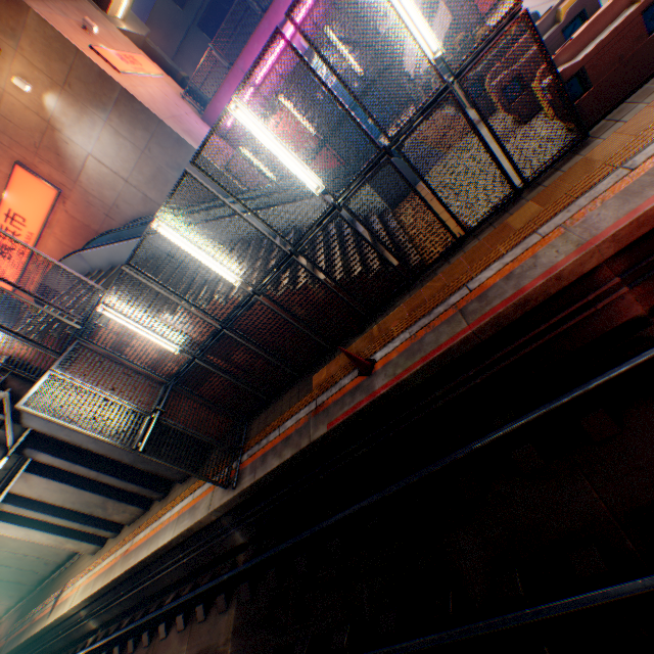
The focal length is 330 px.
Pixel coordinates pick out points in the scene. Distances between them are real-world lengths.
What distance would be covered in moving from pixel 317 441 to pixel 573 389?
4.69 meters

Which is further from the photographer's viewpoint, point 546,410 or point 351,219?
point 351,219

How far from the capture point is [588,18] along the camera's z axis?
21.3 feet

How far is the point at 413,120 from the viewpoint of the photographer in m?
5.43

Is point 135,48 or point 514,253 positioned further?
point 135,48

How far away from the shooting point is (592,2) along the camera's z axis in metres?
6.37

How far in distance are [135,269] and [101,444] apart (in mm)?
6124

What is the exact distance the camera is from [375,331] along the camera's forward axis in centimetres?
748

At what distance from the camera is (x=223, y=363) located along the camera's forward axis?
28.9 ft

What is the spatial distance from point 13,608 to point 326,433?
27447 mm

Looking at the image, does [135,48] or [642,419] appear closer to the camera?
[642,419]

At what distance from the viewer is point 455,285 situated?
629 centimetres

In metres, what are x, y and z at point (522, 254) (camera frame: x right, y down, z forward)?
(3.29, -1.21, 5.49)

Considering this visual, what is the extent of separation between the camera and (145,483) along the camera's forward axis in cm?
1123

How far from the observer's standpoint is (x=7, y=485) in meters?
9.48

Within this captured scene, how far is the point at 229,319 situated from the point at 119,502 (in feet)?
30.4

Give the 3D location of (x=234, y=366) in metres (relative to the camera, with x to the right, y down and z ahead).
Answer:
(-2.51, 1.07, 8.89)

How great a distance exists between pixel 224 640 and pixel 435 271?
9.54 metres

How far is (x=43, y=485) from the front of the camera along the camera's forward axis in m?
10.9

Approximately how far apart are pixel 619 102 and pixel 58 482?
687 inches

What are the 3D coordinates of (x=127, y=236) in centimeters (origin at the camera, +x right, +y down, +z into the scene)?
(-773, -350, 1265)

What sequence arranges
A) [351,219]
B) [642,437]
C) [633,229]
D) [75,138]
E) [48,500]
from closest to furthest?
[642,437] < [633,229] < [351,219] < [48,500] < [75,138]

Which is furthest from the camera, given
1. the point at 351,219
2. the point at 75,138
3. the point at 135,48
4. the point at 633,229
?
the point at 135,48
